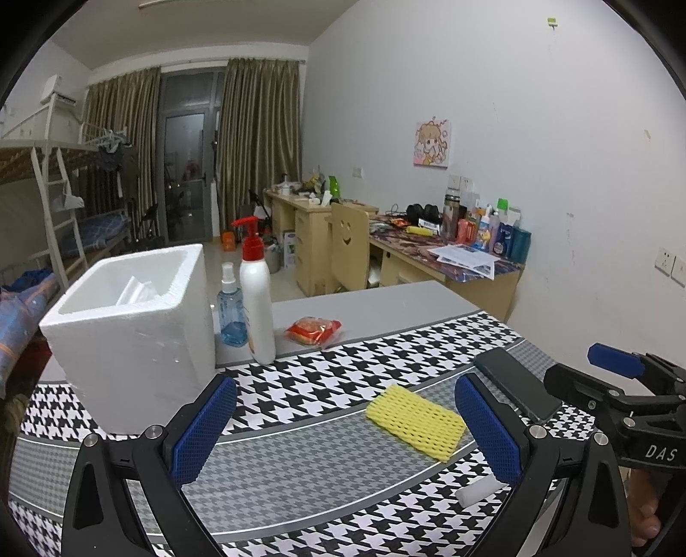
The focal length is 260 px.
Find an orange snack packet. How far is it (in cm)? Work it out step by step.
Position in the image: (313, 330)
Edges: (286, 329), (336, 333)
Apparent size = sqrt((336 - 286)**2 + (333 - 329)**2) = 50 px
True size ~ 8.0 cm
Depth = focal length * true size / apparent size = 260 * 8.0 / 50 = 41.6 cm
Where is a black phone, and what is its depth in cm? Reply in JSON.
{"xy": [517, 388], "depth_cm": 30.9}
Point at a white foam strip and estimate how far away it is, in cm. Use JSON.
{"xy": [476, 493], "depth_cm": 17.9}
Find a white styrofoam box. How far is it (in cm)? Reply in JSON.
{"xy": [129, 326], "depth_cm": 15.9}
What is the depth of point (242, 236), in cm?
323.9
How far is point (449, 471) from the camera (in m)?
0.218
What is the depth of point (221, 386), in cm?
9.4
